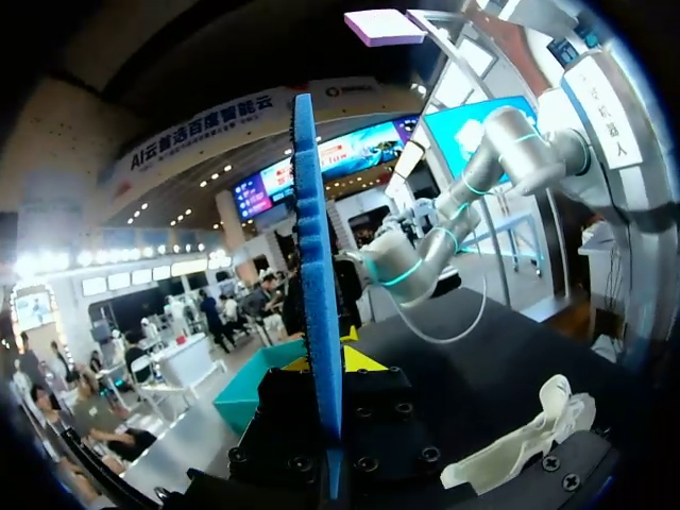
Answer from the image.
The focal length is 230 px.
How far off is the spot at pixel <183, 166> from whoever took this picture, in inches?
Roughly 172.0 in
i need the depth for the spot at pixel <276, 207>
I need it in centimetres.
Roughly 653.7 cm
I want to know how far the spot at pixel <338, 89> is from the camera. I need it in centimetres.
Roughly 436.5 cm
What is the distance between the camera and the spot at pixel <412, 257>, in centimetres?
Roughly 48.1 cm
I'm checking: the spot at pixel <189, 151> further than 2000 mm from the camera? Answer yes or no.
Yes
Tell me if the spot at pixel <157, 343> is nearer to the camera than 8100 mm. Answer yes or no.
Yes
